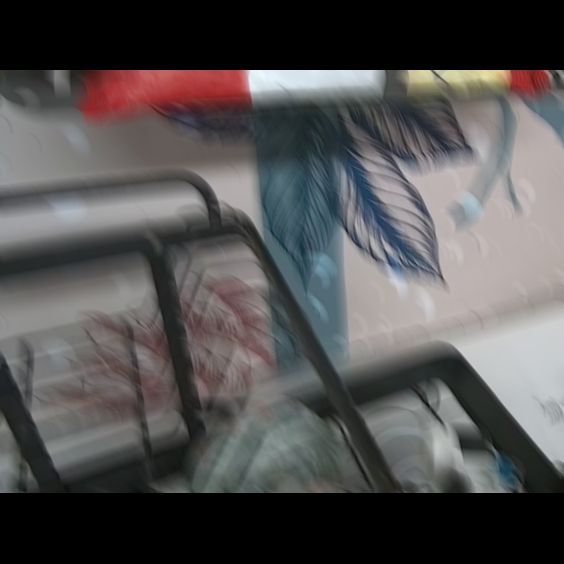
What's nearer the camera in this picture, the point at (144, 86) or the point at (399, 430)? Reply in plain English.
Depth-wise, of the point at (144, 86) and the point at (399, 430), the nearer is the point at (144, 86).
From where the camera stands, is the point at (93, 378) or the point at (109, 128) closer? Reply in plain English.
Comparing how far the point at (93, 378) and the point at (109, 128) are from the camera, the nearer is the point at (109, 128).
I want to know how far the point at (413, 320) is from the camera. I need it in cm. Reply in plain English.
From the lens, the point at (413, 320) is about 62.4cm away.
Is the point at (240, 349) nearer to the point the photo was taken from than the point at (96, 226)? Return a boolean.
false
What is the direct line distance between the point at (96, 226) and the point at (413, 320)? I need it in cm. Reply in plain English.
The 3D distance between the point at (96, 226) and the point at (413, 320) comes to 36.7cm.
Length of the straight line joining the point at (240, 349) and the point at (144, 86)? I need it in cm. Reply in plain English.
In the real scene, the point at (240, 349) and the point at (144, 86) are separated by 34.8cm, point to point.
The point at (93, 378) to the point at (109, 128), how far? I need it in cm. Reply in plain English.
In the real scene, the point at (93, 378) and the point at (109, 128) are separated by 23.6cm, point to point.
